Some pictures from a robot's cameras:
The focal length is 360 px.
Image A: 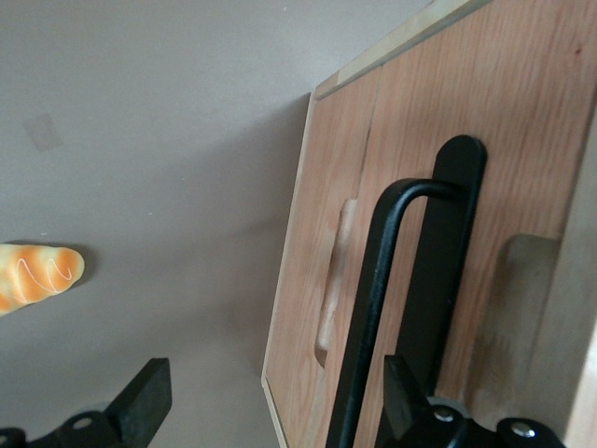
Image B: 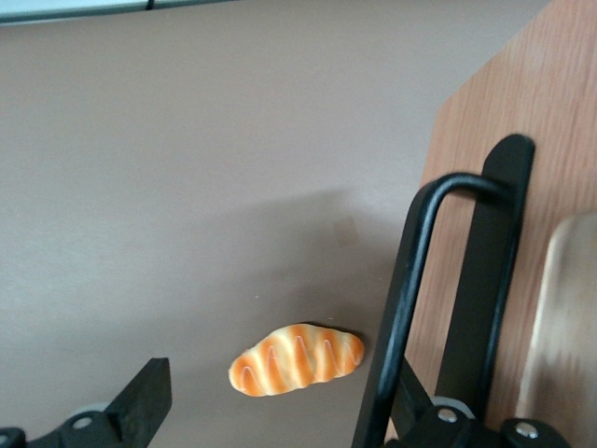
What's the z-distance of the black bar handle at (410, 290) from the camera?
12.0 centimeters.
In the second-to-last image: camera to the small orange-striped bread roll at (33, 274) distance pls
31.4 centimeters.
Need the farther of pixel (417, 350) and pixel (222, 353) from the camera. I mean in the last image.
Pixel (222, 353).
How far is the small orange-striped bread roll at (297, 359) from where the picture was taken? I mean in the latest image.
34.3 centimeters.
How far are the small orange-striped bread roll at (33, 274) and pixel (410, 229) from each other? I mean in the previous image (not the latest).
32.2 centimeters.
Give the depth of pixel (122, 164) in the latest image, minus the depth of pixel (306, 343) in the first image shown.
8.4 centimeters.
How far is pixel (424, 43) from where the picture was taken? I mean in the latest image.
41.9 centimeters.
